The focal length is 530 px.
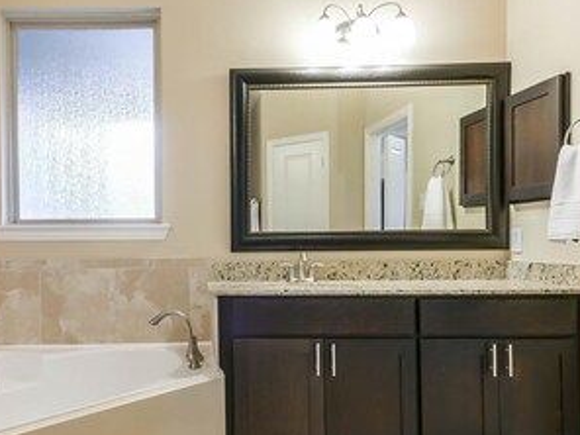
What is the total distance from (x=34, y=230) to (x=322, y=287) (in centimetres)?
143

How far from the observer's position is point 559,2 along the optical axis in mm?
2577

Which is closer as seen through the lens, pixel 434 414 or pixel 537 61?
pixel 434 414

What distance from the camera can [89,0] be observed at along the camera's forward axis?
260cm

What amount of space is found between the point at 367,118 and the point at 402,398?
1351 millimetres

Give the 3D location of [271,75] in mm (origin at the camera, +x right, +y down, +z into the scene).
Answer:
(-114, -702, 2717)

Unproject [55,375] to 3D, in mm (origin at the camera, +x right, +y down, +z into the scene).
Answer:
(-1098, 742, 2322)

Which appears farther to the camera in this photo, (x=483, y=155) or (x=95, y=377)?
(x=483, y=155)

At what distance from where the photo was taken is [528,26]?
2794mm

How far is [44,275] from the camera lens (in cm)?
250

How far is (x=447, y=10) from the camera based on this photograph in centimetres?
291

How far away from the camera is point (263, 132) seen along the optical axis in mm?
2731

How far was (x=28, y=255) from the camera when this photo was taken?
2501mm

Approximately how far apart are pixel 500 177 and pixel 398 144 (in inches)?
20.4

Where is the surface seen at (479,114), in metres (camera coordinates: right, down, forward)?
(0.91, -0.50, 2.91)

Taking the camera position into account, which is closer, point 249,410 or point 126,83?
point 249,410

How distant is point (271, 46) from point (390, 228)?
1.09m

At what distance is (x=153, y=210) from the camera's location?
2.70 m

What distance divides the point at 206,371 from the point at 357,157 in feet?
4.31

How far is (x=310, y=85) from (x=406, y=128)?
1.74 ft

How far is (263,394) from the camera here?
2.21 m
